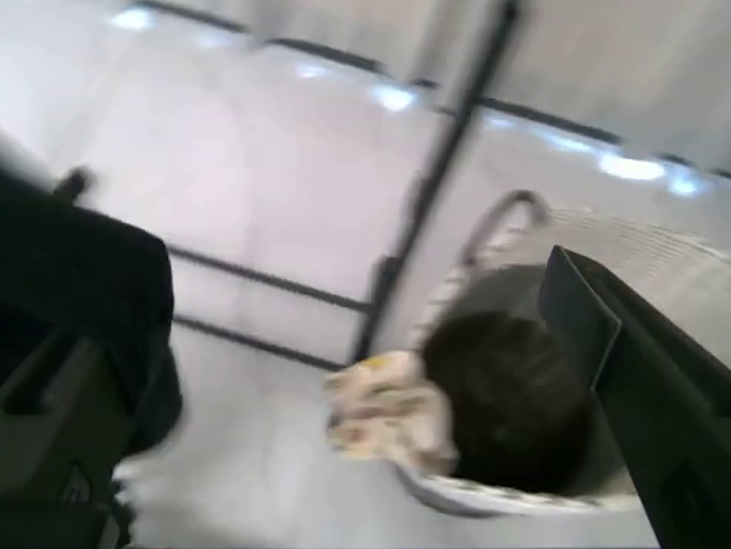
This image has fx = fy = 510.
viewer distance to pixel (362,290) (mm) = 1096
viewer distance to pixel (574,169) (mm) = 1363
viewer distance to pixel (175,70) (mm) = 1299
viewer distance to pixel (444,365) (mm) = 976
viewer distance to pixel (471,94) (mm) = 473
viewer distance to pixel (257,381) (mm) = 964
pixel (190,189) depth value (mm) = 1139
